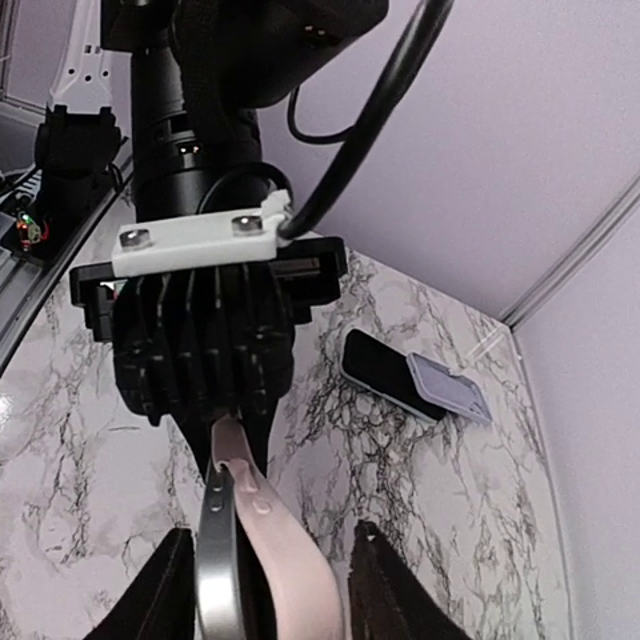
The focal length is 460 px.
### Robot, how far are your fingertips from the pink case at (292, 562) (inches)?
0.8

